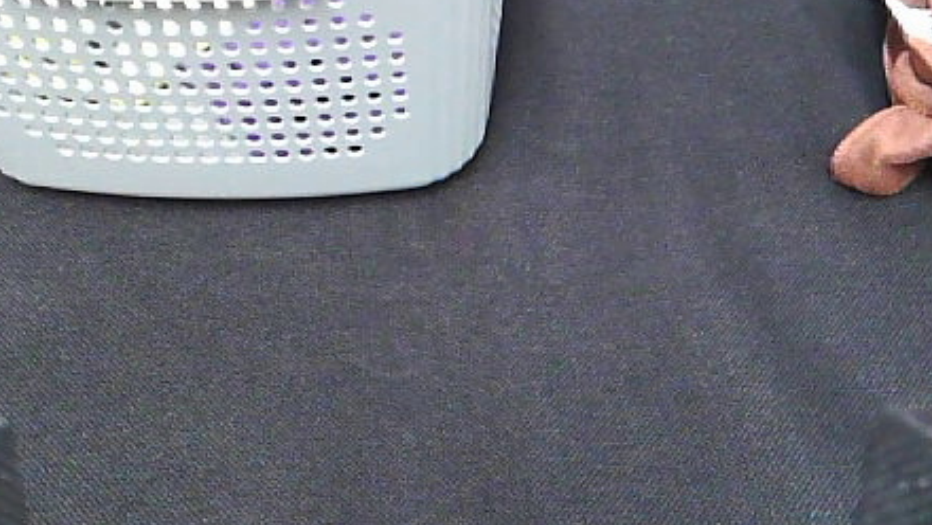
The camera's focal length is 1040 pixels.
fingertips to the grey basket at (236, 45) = 0.28m.
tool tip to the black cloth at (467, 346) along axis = 0.26m.
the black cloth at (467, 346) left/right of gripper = Right.
